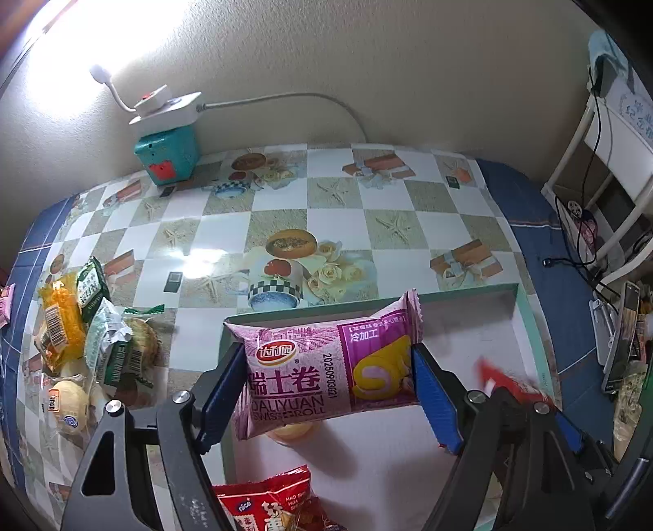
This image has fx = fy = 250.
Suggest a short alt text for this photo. A robot gripper holds a packaged snack above a tray on a table covered with a patterned cloth.
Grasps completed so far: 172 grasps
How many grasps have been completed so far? 172 grasps
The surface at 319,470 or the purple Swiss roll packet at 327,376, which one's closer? the purple Swiss roll packet at 327,376
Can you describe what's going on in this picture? A dark gripper with blue pads is holding a pink and purple snack packet over a green-rimmed white tray, with other packaged snacks lying on the patterned tablecloth to the left.
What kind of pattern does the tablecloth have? It has a checked pattern of pale and grey-green squares, with printed pictures of cups, flowers and starfish.
